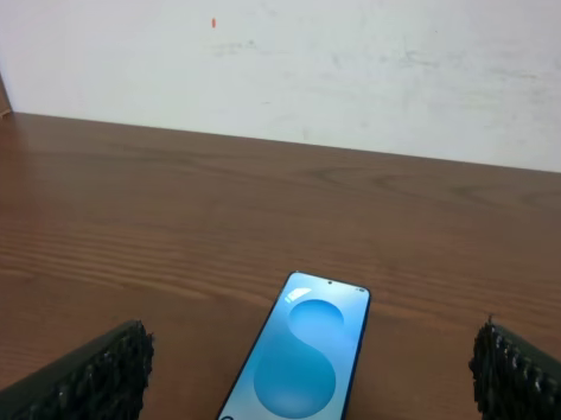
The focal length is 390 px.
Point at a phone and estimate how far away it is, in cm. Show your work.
Pixel: (293, 382)
Edge pixels: (253, 344), (354, 368)
Span in pixels = sqrt((354 - 253)^2 + (368 - 344)^2) = 104 px
Real span: about 7.5 cm
Distance from the camera = focal length * real span / span in pixels = 390 * 7.5 / 104 = 28.1 cm
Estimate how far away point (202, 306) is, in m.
0.32
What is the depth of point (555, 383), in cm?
6.5
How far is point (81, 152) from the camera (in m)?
0.54
